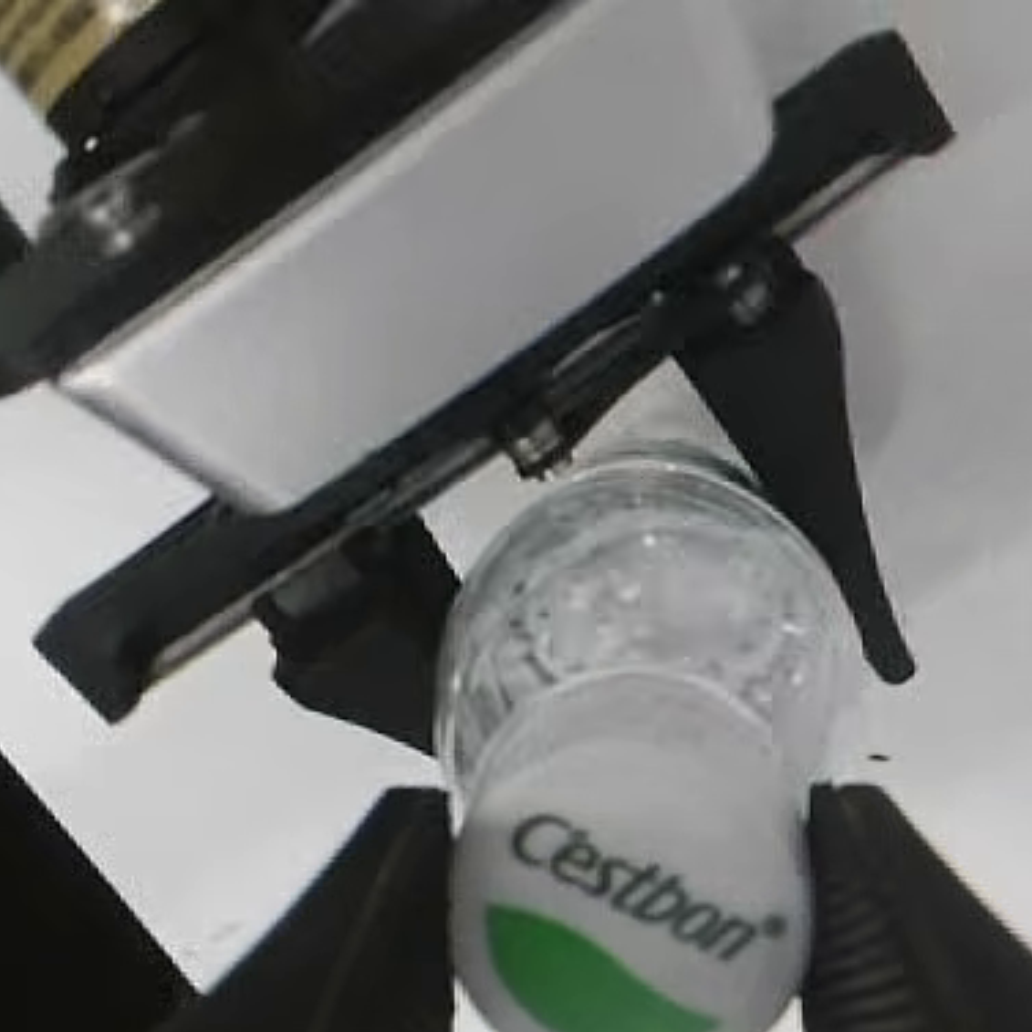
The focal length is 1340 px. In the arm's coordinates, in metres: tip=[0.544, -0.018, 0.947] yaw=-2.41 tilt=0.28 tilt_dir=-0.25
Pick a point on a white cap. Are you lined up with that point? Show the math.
White cap: pixel (633, 918)
Going straight down, the gripper lands at: (634, 888)
Offset right in the picture ≈ 0.001 m
Offset up in the picture ≈ 0.003 m
Picture right, in the arm's axes = (cos(yaw), sin(yaw)) = (cos(-2.41), sin(-2.41)) = (-0.744, -0.668)
Picture up, in the arm's axes = (-sin(yaw), cos(yaw)) = (0.668, -0.744)
Move = offset right × picture right + offset up × picture up = 0.001 × (-0.744, -0.668) + 0.003 × (0.668, -0.744) = (0.001, -0.003) m
Goal = tip + move = (0.544, -0.018) + (0.001, -0.003) = (0.545, -0.021) m
Distance to move = √(0.001² + (-0.003)²) = 0.003 m
Lined up (within 0.02 m)? 0.003 < 0.02, so yes
